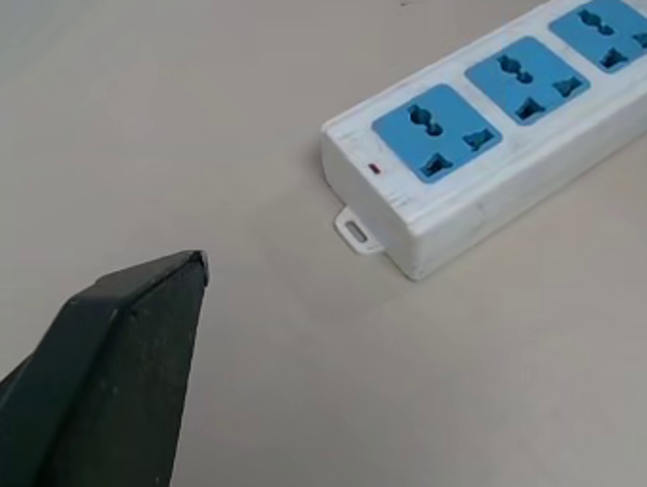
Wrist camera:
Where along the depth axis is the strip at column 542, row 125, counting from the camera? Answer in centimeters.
about 24.3 cm
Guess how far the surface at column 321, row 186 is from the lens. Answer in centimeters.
about 27.7 cm
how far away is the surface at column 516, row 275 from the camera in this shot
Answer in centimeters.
about 25.0 cm
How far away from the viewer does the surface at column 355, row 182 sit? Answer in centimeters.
about 25.0 cm
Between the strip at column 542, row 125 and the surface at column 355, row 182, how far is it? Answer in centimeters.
about 6.4 cm
